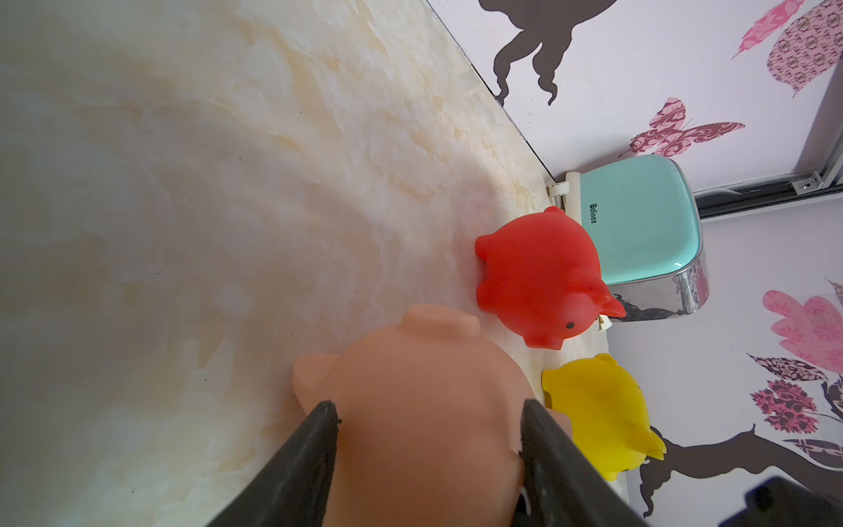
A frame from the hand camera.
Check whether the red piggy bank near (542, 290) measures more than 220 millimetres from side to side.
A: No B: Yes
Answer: A
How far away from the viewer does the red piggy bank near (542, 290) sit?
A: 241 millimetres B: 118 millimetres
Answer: A
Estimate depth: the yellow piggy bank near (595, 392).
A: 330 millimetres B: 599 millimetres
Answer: A
